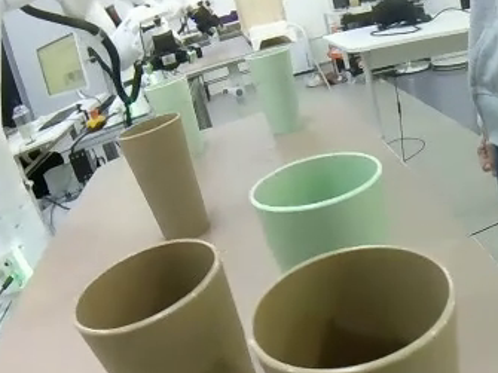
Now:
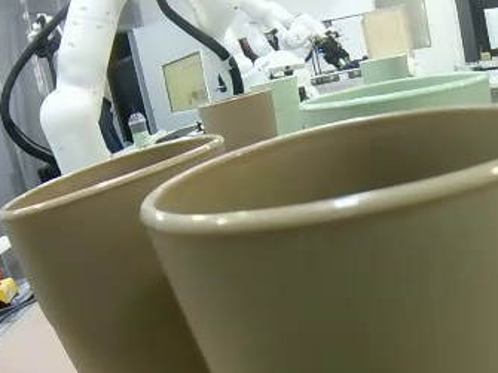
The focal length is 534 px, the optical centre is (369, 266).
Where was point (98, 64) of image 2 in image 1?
out of view
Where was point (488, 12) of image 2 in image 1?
out of view
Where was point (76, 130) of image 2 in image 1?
out of view
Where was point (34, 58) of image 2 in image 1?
out of view
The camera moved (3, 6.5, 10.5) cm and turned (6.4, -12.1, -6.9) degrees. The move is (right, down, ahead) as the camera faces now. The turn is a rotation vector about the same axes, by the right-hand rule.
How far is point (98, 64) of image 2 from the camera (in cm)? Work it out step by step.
Same point in image 1: out of view, so can't triangulate
Depth ≈ 94.6 cm
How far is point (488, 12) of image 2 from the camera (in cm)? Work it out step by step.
Same point in image 1: out of view, so can't triangulate
Depth ≈ 462.9 cm
